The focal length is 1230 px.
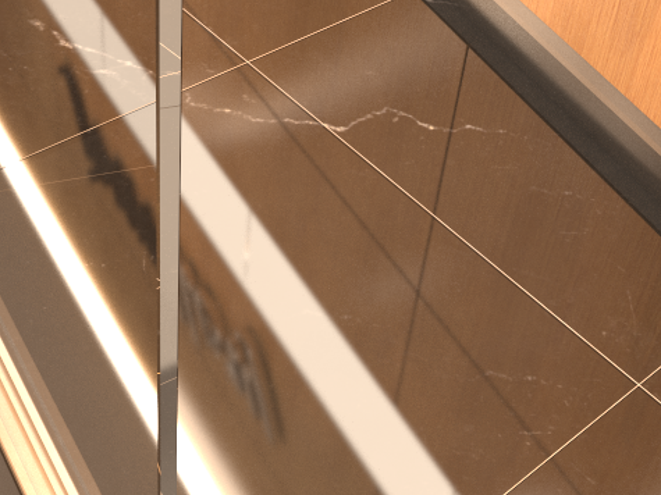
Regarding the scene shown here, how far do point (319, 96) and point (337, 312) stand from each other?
0.54m

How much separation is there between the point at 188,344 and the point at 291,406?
19cm

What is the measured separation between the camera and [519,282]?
2086mm

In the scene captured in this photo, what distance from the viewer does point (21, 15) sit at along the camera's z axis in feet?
3.74

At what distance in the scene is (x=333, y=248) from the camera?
2105mm

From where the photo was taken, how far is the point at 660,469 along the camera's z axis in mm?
1848

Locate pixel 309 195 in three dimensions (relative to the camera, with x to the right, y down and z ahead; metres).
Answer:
(-0.04, -0.09, 2.19)

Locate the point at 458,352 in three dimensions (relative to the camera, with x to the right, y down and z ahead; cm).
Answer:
(20, 17, 197)

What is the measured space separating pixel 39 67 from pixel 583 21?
4.71ft

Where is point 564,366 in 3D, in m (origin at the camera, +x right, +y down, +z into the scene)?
(0.37, 0.19, 1.97)

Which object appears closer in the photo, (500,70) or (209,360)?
(209,360)

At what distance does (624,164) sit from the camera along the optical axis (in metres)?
2.32

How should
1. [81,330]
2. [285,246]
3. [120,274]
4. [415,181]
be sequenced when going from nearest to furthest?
[120,274] → [81,330] → [285,246] → [415,181]

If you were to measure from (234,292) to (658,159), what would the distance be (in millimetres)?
885

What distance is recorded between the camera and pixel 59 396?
1.54m

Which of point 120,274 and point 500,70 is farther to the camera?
point 500,70

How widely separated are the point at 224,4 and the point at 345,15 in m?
0.25

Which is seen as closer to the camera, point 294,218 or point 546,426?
point 546,426

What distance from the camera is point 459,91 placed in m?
2.43

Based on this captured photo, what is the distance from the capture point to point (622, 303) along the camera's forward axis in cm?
207

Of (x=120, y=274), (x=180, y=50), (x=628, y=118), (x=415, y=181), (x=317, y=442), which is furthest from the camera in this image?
(x=628, y=118)

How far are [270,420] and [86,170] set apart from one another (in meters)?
0.82

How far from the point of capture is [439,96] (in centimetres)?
241
